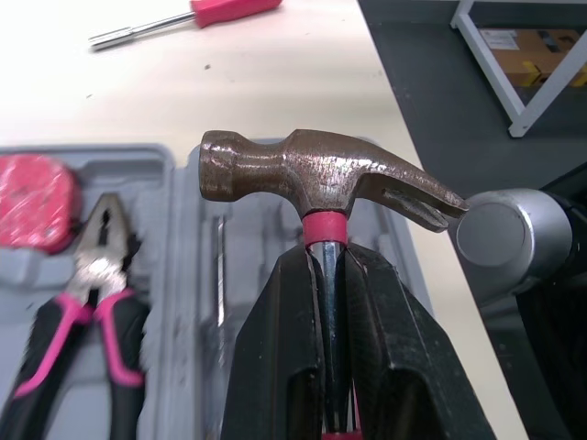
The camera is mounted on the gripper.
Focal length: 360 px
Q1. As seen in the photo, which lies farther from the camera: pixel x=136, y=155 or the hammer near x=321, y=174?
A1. Pixel x=136, y=155

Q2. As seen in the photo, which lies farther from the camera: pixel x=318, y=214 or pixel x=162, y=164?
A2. Pixel x=162, y=164

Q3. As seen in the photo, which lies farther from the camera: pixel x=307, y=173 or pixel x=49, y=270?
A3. Pixel x=49, y=270

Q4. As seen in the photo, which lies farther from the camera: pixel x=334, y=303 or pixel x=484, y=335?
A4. Pixel x=484, y=335

